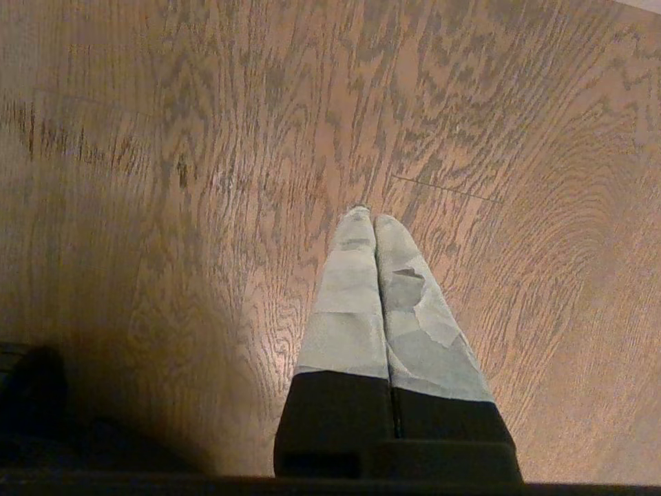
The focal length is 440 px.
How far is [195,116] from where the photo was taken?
1.597 ft

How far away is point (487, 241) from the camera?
533 millimetres

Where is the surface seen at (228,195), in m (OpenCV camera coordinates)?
(-0.118, -0.060, 0.514)

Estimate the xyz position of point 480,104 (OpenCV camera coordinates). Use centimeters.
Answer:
(16.6, -15.7, 48.5)

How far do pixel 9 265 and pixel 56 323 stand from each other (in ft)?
0.295

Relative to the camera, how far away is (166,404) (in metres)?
0.598

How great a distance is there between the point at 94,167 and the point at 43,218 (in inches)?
3.65

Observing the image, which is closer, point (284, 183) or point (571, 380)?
point (284, 183)

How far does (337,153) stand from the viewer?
500 millimetres

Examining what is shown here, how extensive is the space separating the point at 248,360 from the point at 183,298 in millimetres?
117

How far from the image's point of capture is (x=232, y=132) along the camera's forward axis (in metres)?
0.493

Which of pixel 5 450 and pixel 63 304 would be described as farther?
pixel 63 304

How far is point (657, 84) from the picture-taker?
48.0cm

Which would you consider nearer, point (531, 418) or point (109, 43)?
point (109, 43)

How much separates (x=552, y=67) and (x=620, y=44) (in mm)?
74

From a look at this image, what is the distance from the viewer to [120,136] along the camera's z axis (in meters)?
0.493

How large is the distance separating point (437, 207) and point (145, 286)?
36.9 centimetres

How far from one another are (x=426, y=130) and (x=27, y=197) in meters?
0.467

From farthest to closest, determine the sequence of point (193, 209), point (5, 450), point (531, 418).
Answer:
point (531, 418)
point (193, 209)
point (5, 450)

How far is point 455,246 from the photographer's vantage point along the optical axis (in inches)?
21.06

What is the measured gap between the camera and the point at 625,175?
0.510 metres

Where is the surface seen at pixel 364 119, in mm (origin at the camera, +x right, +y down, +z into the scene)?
(38, -141, 489)

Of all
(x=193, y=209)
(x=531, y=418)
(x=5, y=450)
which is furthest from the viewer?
(x=531, y=418)
